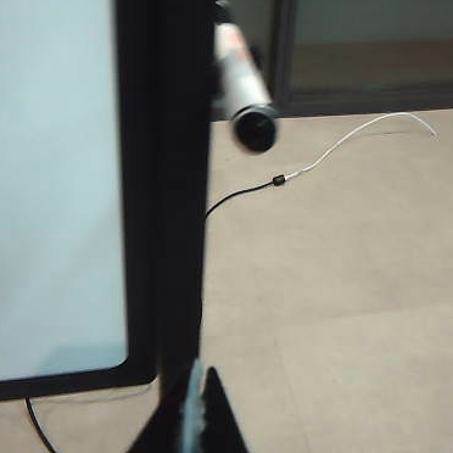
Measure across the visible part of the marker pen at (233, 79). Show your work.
Actual size ≈ 1.5 cm
Opposite edges: (220, 85), (257, 69)
Size in the image = √((257 - 220)² + (85 - 69)²) = 40 px
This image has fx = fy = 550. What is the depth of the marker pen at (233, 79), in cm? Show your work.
Distance from the camera = focal length × actual size / size in the image = 550 × 1.5 / 40 = 20.6 cm
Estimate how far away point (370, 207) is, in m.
1.65
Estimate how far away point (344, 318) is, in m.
1.26
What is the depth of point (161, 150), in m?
0.22
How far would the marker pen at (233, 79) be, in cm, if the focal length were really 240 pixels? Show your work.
Distance from the camera = focal length × actual size / size in the image = 240 × 1.5 / 40 = 9.0 cm
